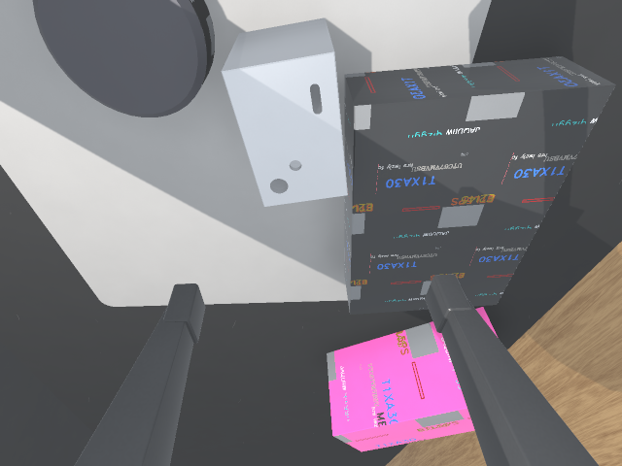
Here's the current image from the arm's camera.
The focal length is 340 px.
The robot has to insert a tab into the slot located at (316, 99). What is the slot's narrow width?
about 0.5 cm
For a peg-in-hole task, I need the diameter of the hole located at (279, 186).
about 1.1 cm
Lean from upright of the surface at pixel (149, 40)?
about 90 degrees
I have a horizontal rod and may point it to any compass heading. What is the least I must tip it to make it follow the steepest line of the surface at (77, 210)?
about 0 degrees
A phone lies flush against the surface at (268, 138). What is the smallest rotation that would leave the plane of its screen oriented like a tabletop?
about 0 degrees
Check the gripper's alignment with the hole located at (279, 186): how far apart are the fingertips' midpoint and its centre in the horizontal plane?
about 2.9 cm
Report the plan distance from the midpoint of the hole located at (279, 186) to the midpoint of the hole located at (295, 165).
about 1.7 cm
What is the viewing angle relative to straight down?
about 43 degrees
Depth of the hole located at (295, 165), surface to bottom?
about 0.3 cm
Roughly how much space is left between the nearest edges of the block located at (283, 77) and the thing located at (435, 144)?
about 0.5 cm
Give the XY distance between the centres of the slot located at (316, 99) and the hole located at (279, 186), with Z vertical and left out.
about 5.6 cm
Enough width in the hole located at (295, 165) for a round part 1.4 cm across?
no
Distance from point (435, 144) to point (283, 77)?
about 10.2 cm
